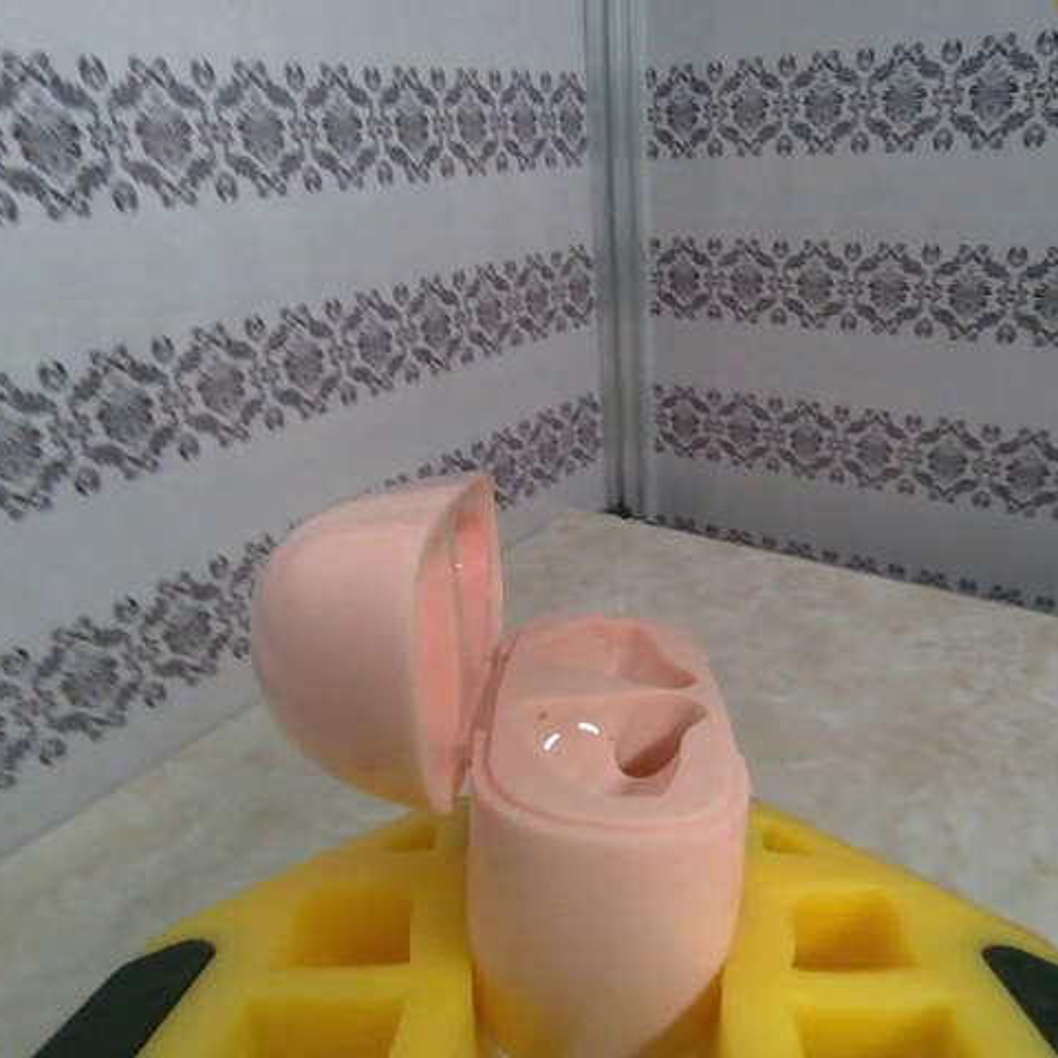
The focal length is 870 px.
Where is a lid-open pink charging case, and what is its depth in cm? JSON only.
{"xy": [587, 726], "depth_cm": 7.3}
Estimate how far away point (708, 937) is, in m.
0.058
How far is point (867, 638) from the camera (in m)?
0.594
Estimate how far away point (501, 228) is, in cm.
67.1
